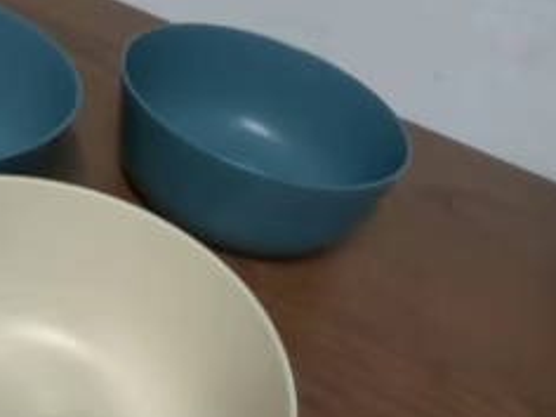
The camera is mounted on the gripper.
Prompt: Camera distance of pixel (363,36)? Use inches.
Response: Roughly 23.1 inches.

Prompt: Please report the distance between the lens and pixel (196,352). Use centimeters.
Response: Roughly 28.6 centimeters.

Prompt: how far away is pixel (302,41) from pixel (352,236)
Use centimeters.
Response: Roughly 20.8 centimeters.

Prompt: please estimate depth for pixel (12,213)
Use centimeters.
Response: Roughly 28.8 centimeters.

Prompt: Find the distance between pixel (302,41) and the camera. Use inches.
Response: Roughly 23.6 inches.

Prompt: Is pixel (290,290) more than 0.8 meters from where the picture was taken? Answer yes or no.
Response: No.

